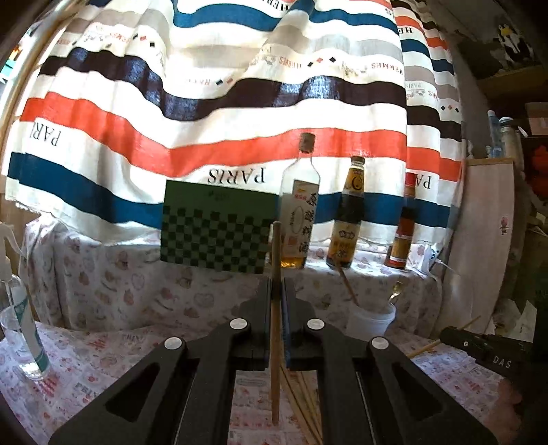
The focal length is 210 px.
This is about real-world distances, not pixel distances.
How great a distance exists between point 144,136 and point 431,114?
0.693 m

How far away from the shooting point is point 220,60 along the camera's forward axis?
0.348m

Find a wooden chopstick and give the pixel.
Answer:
(276, 308)

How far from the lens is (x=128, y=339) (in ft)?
0.916

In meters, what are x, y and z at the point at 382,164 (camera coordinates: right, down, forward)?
(0.229, -0.135, 0.386)

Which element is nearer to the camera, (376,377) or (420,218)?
(376,377)

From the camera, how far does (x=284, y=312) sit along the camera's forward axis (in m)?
0.087

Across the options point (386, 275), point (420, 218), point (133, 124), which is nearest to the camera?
point (133, 124)

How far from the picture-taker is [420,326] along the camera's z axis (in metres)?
0.467

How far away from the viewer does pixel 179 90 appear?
35.8 cm

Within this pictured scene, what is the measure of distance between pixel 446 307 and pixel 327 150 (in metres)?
0.534

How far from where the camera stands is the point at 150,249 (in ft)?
1.086

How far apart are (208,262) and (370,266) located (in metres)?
0.367

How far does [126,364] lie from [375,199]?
0.549m

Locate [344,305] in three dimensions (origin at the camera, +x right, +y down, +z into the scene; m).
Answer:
(0.149, 0.160, 0.400)

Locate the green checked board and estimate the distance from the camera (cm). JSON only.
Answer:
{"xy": [216, 233], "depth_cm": 31.3}

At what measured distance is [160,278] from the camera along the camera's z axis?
32.3 cm

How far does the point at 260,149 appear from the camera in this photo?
16.42 inches

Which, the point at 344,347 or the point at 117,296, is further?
the point at 117,296
